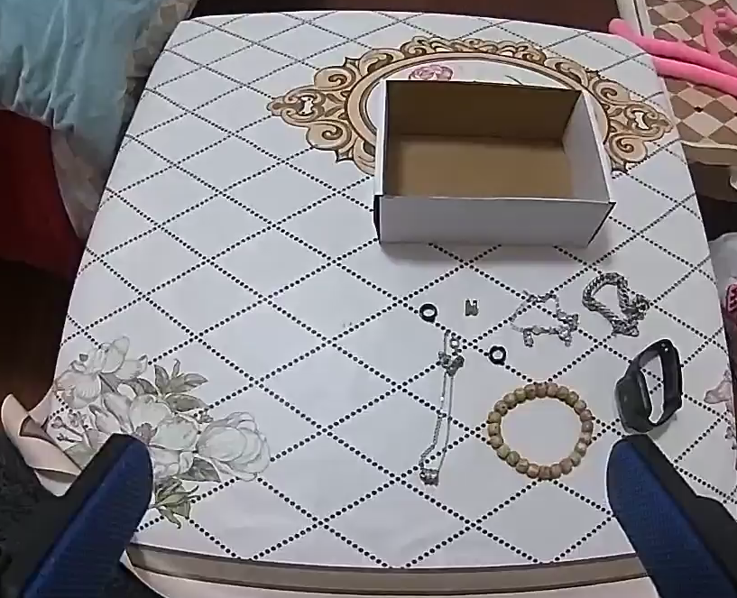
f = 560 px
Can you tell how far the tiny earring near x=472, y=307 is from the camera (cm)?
42.6 cm
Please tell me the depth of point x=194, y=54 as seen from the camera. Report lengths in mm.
560 mm
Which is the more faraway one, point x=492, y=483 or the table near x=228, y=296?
the table near x=228, y=296
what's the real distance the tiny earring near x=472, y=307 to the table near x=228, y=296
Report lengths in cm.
19.5 cm
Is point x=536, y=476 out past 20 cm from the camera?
yes
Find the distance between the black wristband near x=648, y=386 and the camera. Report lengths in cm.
39.9 cm
